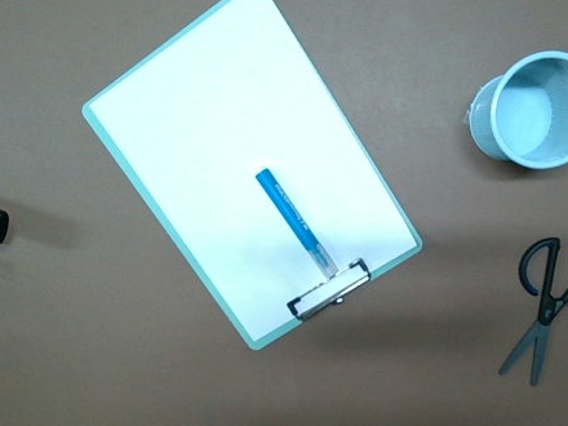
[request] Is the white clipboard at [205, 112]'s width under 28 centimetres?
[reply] yes
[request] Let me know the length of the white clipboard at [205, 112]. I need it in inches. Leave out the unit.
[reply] 12.3
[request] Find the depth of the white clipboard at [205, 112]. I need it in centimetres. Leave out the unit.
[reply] 50.1
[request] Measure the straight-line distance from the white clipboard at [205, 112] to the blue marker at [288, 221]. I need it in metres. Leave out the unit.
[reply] 0.136
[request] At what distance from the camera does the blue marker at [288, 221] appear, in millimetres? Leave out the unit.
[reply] 511
